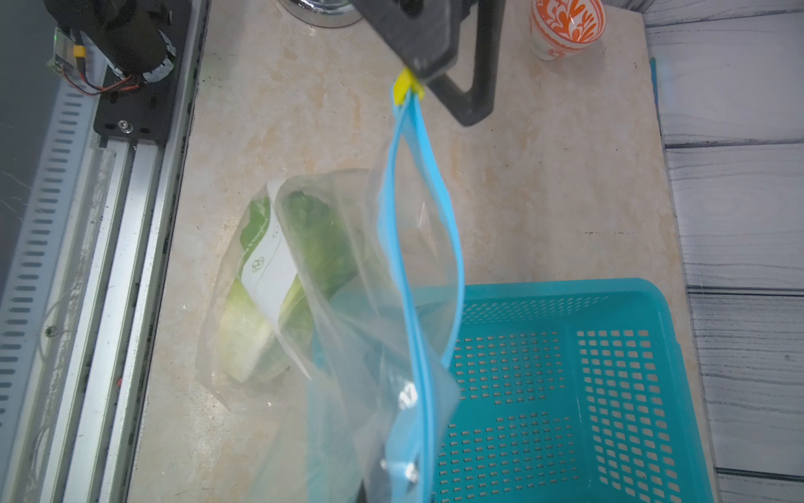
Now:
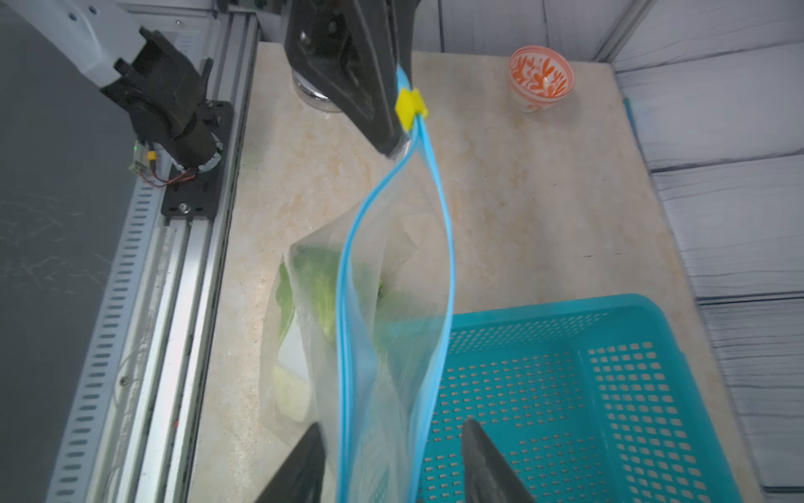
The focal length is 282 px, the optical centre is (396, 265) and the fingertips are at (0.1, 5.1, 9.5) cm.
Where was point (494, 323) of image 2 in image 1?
[488, 299]
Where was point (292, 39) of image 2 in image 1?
out of view
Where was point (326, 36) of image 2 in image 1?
out of view
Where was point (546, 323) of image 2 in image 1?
[543, 302]
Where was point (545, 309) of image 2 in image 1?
[543, 288]
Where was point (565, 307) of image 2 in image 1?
[565, 288]
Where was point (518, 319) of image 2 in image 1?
[513, 296]
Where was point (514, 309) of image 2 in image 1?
[509, 285]
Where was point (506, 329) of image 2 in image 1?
[499, 305]
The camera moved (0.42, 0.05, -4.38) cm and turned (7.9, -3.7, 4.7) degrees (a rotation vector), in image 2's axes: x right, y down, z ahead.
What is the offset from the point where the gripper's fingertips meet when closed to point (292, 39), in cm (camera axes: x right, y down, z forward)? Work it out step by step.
In image 1: out of view, so can't triangulate
Depth by eye ~ 14.2 cm
Right of the camera ~ -5.3 cm
Down from the camera ~ -10.7 cm
From the fingertips = (right, down, depth) - fingertips = (-5.3, -10.7, 14.2) - (0.1, 5.1, 9.5) = (-5.4, -15.8, 4.7) cm
Between the fingers? no
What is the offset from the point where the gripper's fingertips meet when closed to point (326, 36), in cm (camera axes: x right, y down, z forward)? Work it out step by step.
In image 1: out of view, so can't triangulate
Depth by eye ~ 13.7 cm
Right of the camera ~ -3.4 cm
Down from the camera ~ -10.4 cm
From the fingertips = (right, down, depth) - fingertips = (-3.4, -10.4, 13.7) - (0.1, 5.1, 9.5) = (-3.5, -15.5, 4.2) cm
Between the fingers? no
